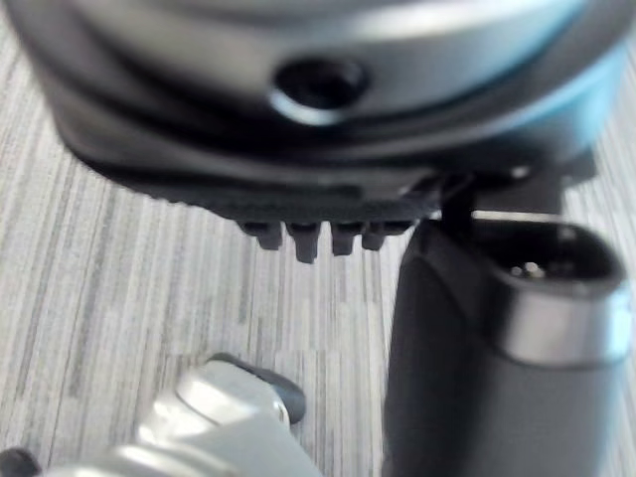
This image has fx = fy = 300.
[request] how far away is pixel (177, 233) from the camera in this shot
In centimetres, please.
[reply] 53.6 centimetres
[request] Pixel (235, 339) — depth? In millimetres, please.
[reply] 539 millimetres
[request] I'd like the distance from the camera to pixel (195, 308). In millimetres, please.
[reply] 526 millimetres
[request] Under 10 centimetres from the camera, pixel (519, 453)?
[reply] yes
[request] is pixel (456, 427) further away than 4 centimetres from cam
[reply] yes
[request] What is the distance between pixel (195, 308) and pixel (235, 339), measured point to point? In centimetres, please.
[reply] 8.9 centimetres
